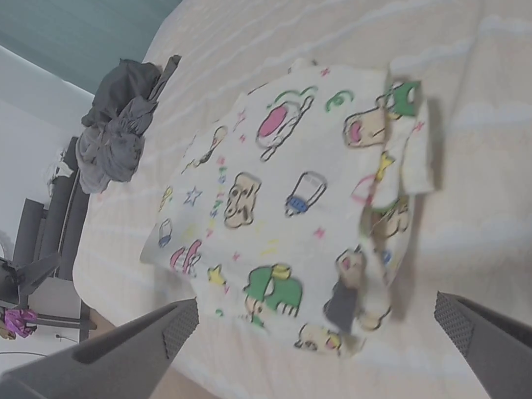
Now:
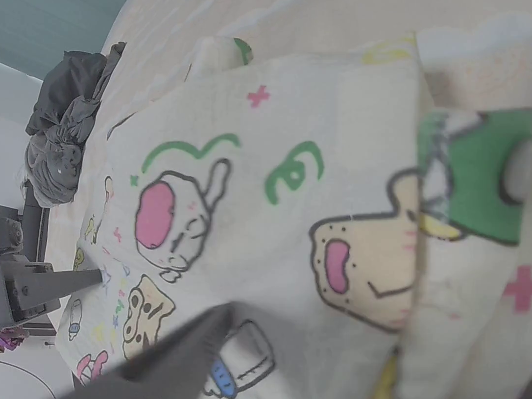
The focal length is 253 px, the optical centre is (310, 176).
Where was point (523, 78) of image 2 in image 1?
[436, 76]
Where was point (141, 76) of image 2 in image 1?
[210, 81]
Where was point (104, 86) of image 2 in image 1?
[161, 89]
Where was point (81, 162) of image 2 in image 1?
[142, 148]
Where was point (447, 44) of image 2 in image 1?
[405, 65]
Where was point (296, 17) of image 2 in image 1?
[333, 50]
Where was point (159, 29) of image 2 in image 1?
[221, 48]
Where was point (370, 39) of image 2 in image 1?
[372, 63]
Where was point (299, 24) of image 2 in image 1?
[335, 54]
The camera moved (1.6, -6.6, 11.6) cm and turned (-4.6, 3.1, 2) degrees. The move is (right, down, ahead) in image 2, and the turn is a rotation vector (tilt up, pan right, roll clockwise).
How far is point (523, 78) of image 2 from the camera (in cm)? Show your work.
Same point in image 1: (436, 76)
Lens distortion: too large to triangulate
Depth by eye ≈ 6.9 cm
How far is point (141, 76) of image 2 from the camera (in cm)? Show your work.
Same point in image 1: (210, 81)
Lens distortion: too large to triangulate
Depth by eye ≈ 29.2 cm
